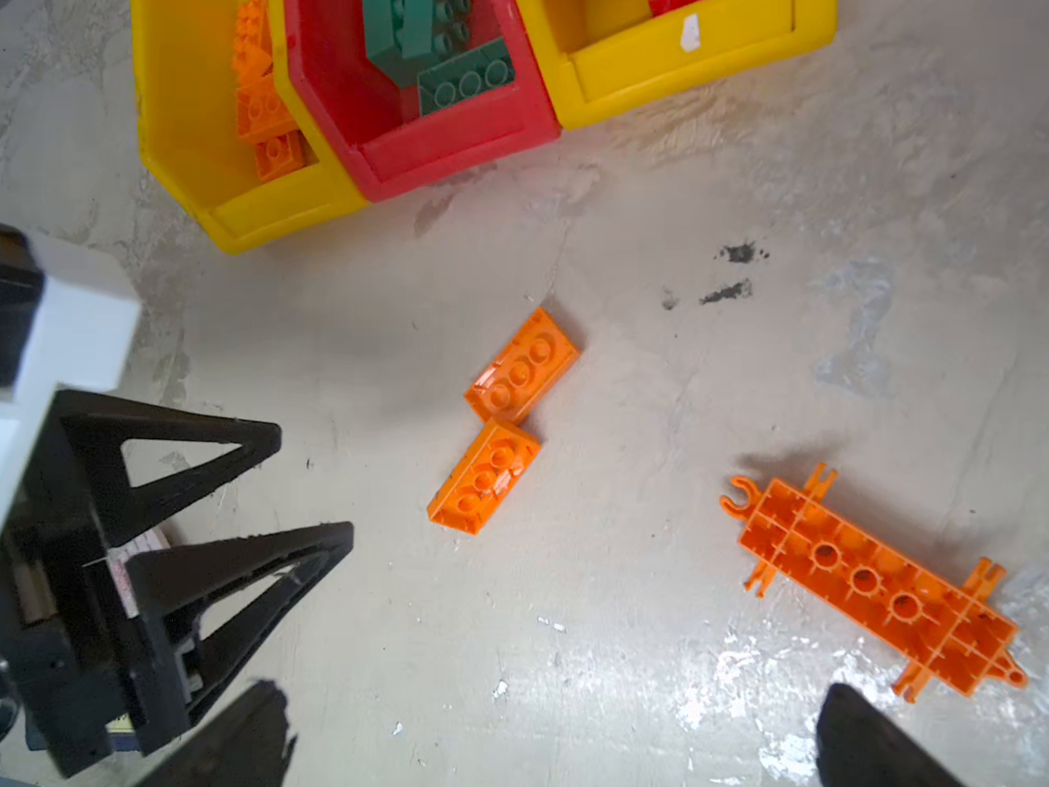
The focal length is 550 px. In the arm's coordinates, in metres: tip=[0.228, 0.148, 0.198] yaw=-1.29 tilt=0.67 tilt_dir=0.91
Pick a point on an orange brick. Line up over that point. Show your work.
Orange brick: at (504, 449)
Spot straight below the gripper: (707, 550)
Gap right in the picture ~ -0.099 m
Gap up in the picture ~ 0.046 m
Picture right, in the arm's axes = (cos(yaw), sin(yaw)) = (cos(-1.29), sin(-1.29)) = (0.277, -0.961)
Picture up, in the arm's axes = (-sin(yaw), cos(yaw)) = (0.961, 0.277)
Move = gap right * picture right + gap up * picture up = -0.099 * (0.277, -0.961) + 0.046 * (0.961, 0.277) = (0.017, 0.108) m
Target = tip + move = (0.228, 0.148) + (0.017, 0.108) = (0.245, 0.256) m
Length of the move = sqrt(0.017**2 + 0.108**2) = 0.109 m
Already lined up (within 0.02 m)? 0.109 >= 0.02, so no
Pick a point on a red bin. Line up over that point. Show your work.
Red bin: at (396, 147)
Spot straight below the gripper: (707, 550)
Gap right in the picture ~ -0.147 m
Gap up in the picture ~ 0.195 m
Picture right, in the arm's axes = (cos(yaw), sin(yaw)) = (cos(-1.29), sin(-1.29)) = (0.277, -0.961)
Picture up, in the arm's axes = (-sin(yaw), cos(yaw)) = (0.961, 0.277)
Move = gap right * picture right + gap up * picture up = -0.147 * (0.277, -0.961) + 0.195 * (0.961, 0.277) = (0.147, 0.195) m
Target = tip + move = (0.228, 0.148) + (0.147, 0.195) = (0.375, 0.343) m
Length of the move = sqrt(0.147**2 + 0.195**2) = 0.244 m
Already lined up (within 0.02 m)? 0.244 >= 0.02, so no
